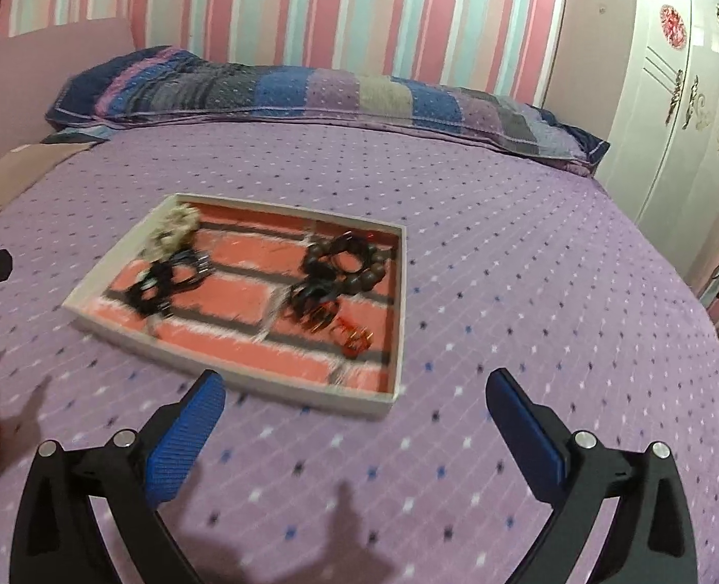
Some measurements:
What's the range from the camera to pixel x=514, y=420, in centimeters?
8.7 cm, roughly.
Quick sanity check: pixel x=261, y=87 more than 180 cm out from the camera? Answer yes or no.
No
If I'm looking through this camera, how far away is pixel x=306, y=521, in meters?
Maybe 0.171 m.
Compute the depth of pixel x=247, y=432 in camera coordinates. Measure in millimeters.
Approximately 214 mm.
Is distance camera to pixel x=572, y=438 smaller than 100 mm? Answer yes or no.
Yes
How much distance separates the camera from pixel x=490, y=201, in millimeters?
Maybe 585 mm.
